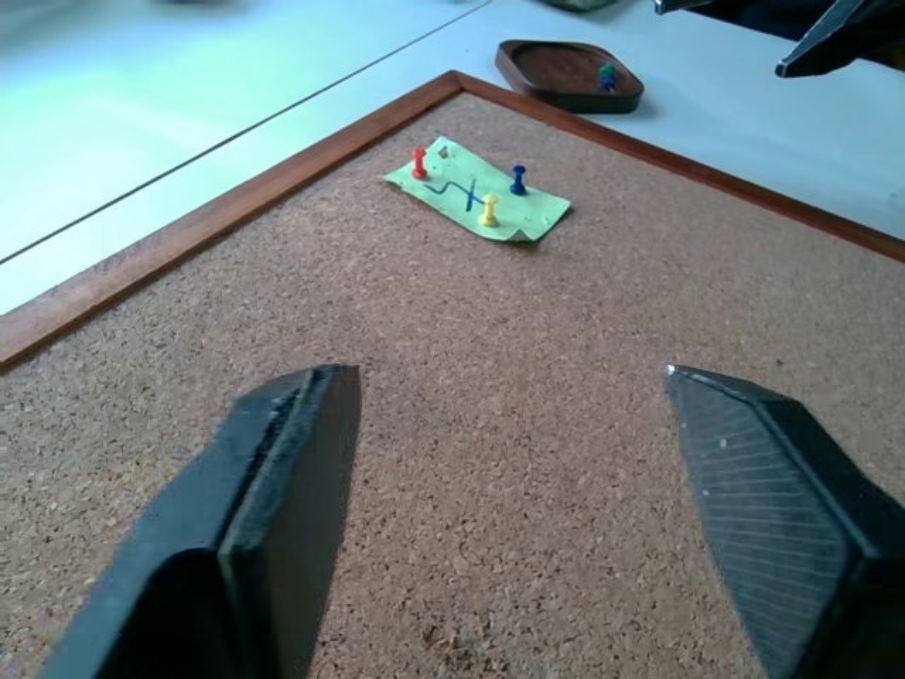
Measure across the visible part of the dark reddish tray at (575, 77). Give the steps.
Actual span ≈ 10.1 cm
Opposite edges: (499, 70), (643, 84)
Apparent span = √((643 − 499)² + (84 − 70)²) = 145 px
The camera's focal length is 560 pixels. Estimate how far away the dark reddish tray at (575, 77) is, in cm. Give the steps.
Depth = focal length × actual span / apparent span = 560 × 10.1 / 145 = 39.0 cm
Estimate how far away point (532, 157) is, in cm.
29.5
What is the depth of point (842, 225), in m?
0.284
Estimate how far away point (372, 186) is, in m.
0.257
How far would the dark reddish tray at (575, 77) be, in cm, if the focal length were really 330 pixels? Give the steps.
Depth = focal length × actual span / apparent span = 330 × 10.1 / 145 = 23.0 cm
